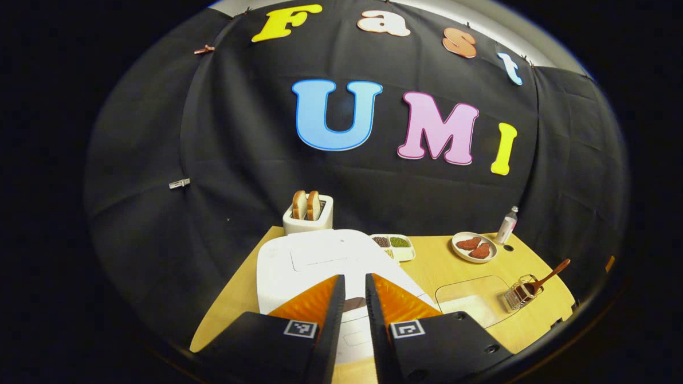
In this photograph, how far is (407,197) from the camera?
0.700 meters

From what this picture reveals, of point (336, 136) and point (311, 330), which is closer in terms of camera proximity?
point (311, 330)

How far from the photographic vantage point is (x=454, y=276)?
0.423 metres

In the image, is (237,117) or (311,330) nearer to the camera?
(311,330)

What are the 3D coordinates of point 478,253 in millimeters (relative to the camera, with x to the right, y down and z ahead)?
(490, 254, 488)

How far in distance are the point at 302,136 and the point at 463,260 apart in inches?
30.35

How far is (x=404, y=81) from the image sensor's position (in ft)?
1.783

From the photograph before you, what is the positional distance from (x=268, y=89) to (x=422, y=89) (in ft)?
1.958

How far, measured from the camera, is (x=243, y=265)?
18.19 inches

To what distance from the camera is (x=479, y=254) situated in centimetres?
48.6

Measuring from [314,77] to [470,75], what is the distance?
66.2 cm

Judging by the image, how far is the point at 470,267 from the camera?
445 mm

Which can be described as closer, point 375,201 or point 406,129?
point 406,129

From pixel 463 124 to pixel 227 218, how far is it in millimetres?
1121

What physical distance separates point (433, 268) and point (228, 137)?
0.920 meters

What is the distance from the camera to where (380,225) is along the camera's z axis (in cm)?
74.0

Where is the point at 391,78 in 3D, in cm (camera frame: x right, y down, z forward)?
(17.9, -48.3, 54.5)

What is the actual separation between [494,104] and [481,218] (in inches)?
25.23

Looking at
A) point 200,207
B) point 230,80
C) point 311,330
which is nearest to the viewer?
point 311,330

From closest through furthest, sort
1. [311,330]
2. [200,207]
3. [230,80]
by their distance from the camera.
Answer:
[311,330] < [230,80] < [200,207]

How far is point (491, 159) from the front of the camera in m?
0.620

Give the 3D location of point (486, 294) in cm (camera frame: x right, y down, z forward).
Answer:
(39.9, 32.7, 30.8)

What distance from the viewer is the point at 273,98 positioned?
0.593 meters
